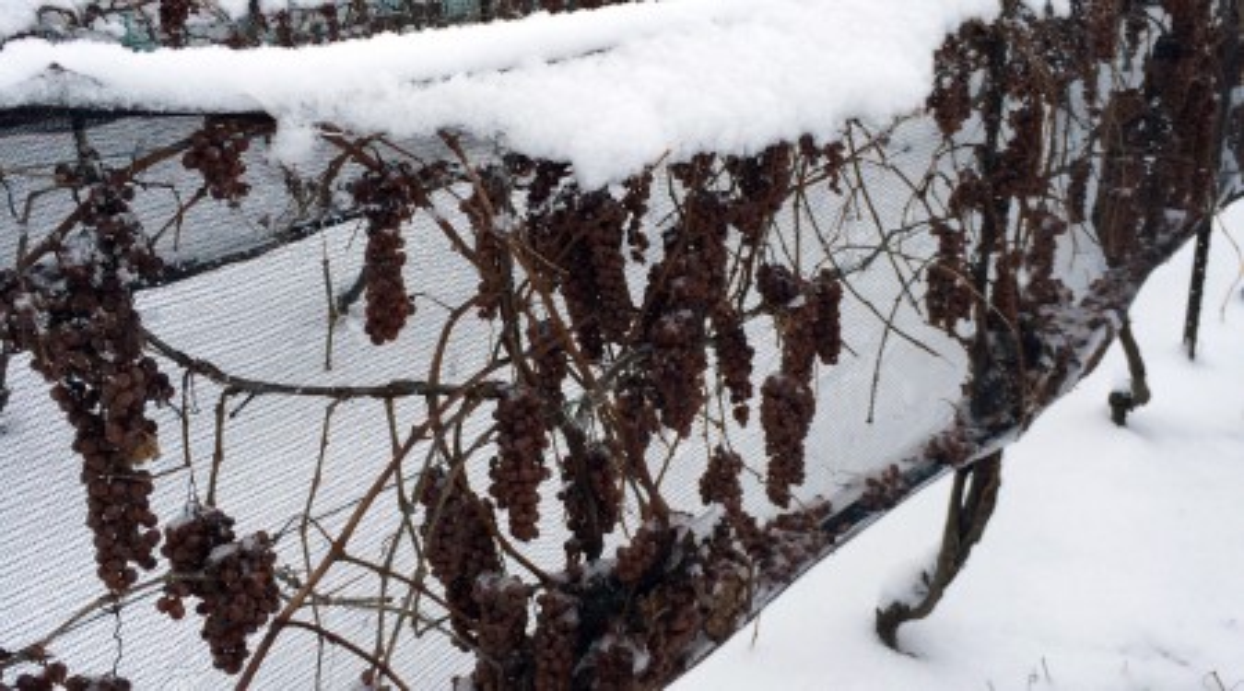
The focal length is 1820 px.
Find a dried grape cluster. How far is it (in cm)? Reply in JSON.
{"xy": [686, 302], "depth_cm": 156.4}
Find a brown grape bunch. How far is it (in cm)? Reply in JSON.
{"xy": [385, 247], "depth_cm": 138.7}
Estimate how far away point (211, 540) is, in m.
1.372
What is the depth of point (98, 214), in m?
1.263
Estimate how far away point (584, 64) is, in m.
1.512
